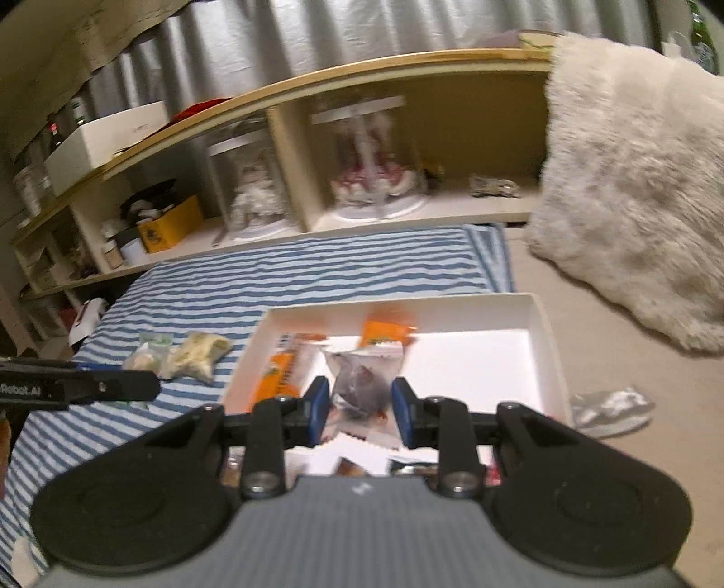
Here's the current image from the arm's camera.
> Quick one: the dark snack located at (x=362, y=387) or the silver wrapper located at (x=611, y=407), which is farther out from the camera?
The silver wrapper.
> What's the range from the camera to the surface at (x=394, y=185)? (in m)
0.592m.
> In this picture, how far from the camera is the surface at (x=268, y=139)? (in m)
0.578m.
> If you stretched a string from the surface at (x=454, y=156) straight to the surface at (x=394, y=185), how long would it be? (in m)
0.245m.
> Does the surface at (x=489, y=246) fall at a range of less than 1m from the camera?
Yes.
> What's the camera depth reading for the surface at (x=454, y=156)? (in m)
0.720m.
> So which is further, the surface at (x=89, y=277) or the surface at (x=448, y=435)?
The surface at (x=89, y=277).
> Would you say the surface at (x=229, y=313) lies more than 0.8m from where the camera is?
No.
